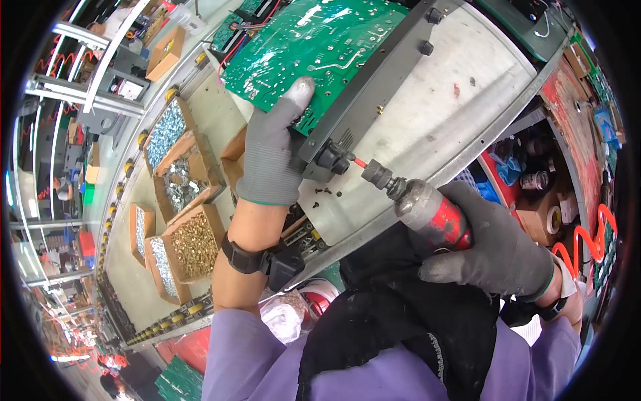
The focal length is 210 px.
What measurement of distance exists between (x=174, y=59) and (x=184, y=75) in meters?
0.07

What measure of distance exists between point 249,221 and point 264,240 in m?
0.03

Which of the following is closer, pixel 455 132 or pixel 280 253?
pixel 280 253

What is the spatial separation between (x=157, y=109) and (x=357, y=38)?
621mm

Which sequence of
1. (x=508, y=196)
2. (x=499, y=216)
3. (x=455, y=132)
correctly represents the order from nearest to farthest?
(x=499, y=216)
(x=455, y=132)
(x=508, y=196)

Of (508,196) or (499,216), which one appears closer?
(499,216)

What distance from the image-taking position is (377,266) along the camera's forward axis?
12.31 inches

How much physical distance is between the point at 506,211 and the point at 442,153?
0.16 metres

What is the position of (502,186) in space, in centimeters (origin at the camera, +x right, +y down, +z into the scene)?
(75.6, -3.5, 57.7)

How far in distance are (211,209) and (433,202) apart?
43.7cm

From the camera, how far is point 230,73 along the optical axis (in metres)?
0.21

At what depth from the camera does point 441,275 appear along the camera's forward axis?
0.406ft

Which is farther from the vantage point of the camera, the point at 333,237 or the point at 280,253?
the point at 333,237

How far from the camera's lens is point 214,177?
40.5 centimetres

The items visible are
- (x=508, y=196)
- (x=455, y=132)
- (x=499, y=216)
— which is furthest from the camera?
(x=508, y=196)

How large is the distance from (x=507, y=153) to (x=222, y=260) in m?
1.00

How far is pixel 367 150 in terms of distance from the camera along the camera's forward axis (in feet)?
0.91

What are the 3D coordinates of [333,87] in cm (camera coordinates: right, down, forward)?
(1.6, -10.6, 18.2)

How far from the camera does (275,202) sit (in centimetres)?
20.0

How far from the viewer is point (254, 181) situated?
181 mm

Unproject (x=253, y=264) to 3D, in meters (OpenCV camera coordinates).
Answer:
(-0.075, 0.081, 0.222)

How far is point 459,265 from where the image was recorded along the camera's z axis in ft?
0.39

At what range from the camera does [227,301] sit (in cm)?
23.2
